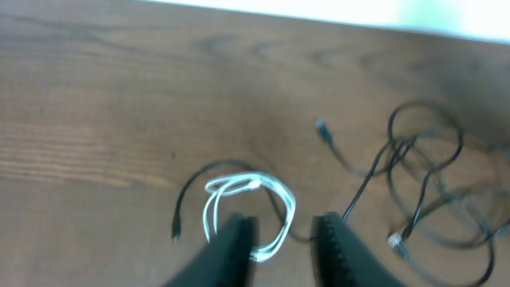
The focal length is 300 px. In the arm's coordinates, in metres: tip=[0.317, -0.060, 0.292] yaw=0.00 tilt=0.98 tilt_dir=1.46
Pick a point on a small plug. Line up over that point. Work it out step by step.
Small plug: pixel (324, 132)
Where the gripper would land: (240, 271)
Offset right in the picture ≈ 0.115 m
Offset up in the picture ≈ 0.201 m
Picture right, in the arm's axes = (cos(yaw), sin(yaw)) = (cos(0.00), sin(0.00)) = (1.000, 0.000)
Picture up, in the arm's axes = (-sin(yaw), cos(yaw)) = (0.000, 1.000)
Move = offset right × picture right + offset up × picture up = 0.115 × (1.000, 0.000) + 0.201 × (0.000, 1.000) = (0.115, 0.201) m
Goal = tip + move = (0.317, -0.060) + (0.115, 0.201) = (0.432, 0.141) m
Distance to move = √(0.115² + 0.201²) = 0.232 m
Lined up before the move (within 0.02 m)? 0.232 ≥ 0.02, so no
